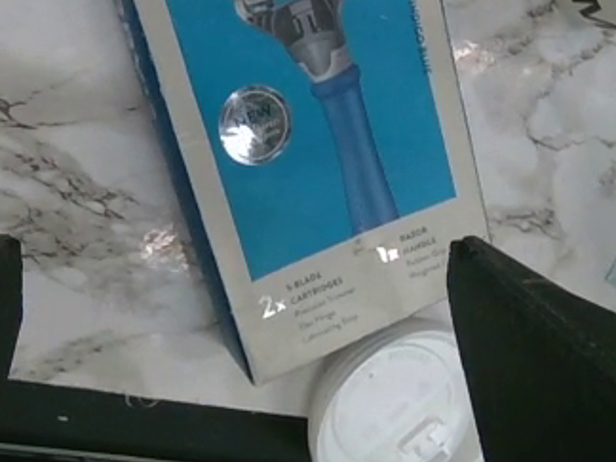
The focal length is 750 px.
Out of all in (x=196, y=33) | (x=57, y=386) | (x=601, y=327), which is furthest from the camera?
(x=57, y=386)

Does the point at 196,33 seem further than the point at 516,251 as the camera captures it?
No

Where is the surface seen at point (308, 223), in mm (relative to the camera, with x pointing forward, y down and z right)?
(280, -3, 0)

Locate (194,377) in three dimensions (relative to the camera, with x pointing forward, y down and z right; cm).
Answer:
(31.3, 6.0, -4.7)

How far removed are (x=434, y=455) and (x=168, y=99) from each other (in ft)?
0.677

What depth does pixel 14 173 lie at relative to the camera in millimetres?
264

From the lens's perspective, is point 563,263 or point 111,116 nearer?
point 111,116

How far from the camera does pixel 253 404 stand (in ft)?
1.074

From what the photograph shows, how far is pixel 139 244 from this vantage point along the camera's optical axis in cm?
28.9

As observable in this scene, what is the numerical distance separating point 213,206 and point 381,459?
151 millimetres

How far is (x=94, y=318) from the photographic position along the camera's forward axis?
0.950ft

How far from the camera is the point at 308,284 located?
11.25 inches

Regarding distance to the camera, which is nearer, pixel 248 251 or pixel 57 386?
pixel 248 251

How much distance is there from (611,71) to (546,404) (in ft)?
0.964

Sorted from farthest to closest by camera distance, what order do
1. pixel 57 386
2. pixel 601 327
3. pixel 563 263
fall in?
1. pixel 563 263
2. pixel 57 386
3. pixel 601 327

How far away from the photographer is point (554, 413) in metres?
0.100

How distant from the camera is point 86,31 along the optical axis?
259 millimetres

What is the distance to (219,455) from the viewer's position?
33.1 centimetres

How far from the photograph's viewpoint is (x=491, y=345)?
0.126 meters

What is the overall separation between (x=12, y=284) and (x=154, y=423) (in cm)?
18.7

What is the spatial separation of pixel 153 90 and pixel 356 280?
4.25 inches

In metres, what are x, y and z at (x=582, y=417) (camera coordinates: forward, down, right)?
(0.091, 0.022, 0.032)

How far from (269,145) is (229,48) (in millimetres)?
38
